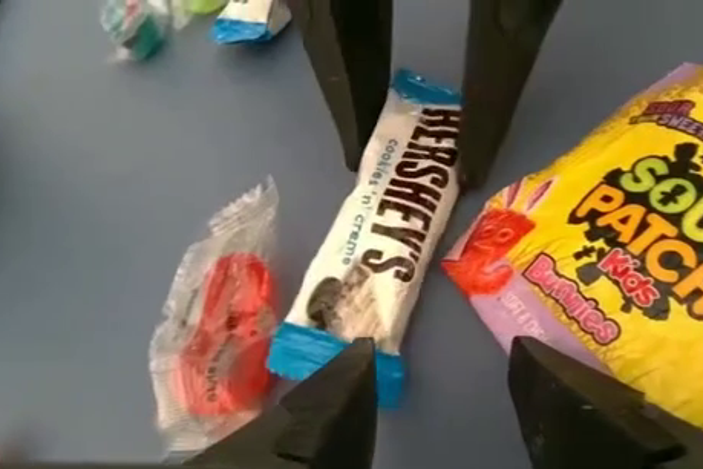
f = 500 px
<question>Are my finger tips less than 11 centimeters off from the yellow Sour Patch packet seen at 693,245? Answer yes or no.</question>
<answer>Yes</answer>
